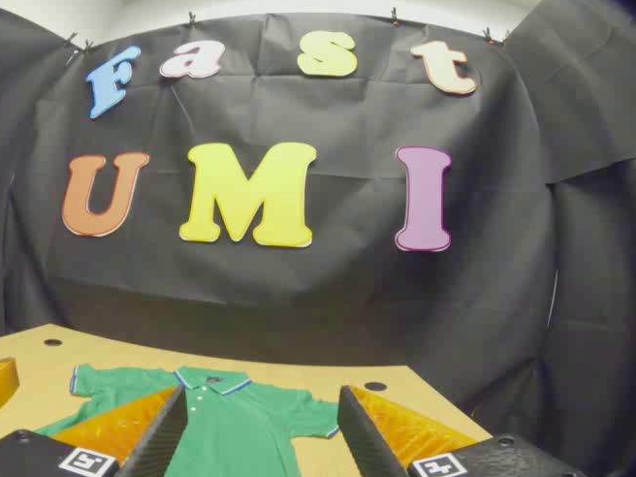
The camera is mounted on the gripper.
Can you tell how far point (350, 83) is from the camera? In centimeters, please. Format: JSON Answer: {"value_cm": 89.5}
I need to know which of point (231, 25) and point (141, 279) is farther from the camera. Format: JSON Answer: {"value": "point (231, 25)"}
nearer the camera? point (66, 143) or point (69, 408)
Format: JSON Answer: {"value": "point (69, 408)"}
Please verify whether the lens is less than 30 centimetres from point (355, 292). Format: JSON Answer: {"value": false}
